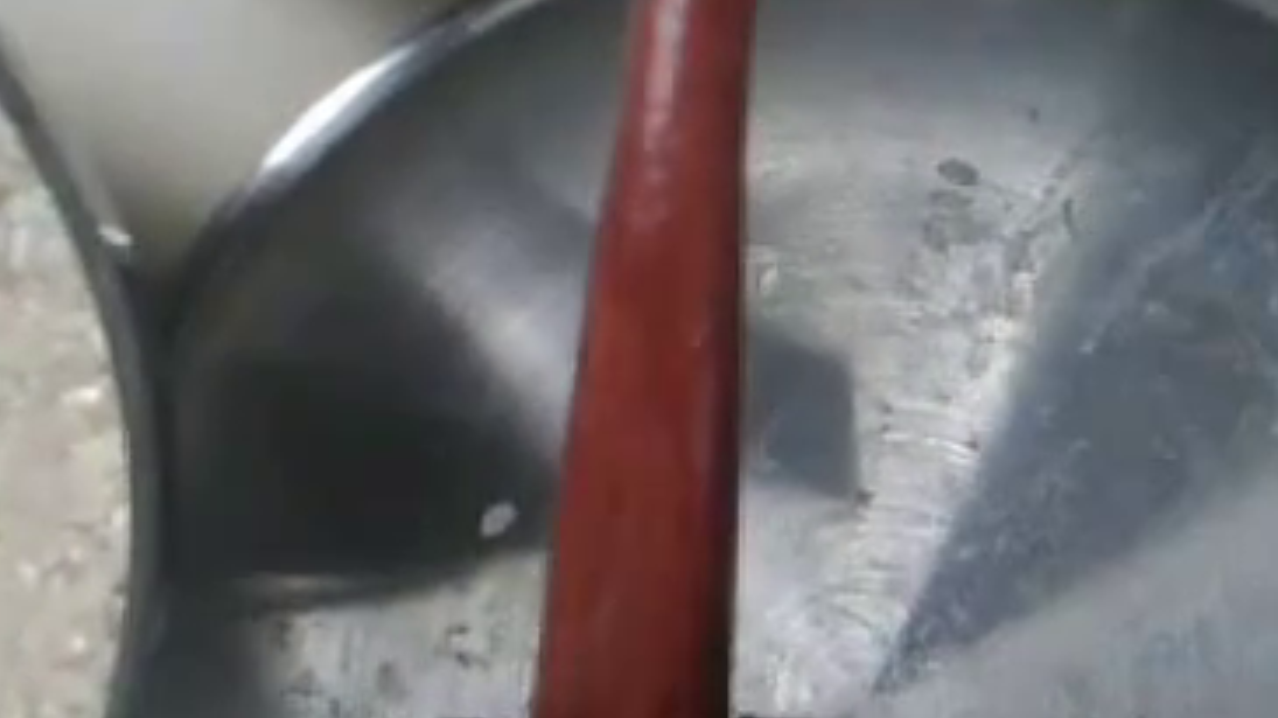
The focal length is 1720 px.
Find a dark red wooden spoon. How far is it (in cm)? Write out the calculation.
Pixel: (631, 677)
Edges: (580, 383), (740, 395)
Size in pixels = sqrt((740 - 580)^2 + (395 - 383)^2) = 160 px
Physical size ≈ 1.0 cm
Depth = focal length * physical size / size in pixels = 1720 * 1.0 / 160 = 10.8 cm
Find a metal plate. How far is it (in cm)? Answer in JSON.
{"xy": [1209, 527], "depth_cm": 22.5}
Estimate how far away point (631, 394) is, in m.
0.108
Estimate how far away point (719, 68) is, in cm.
10.9
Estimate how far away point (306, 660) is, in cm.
21.4
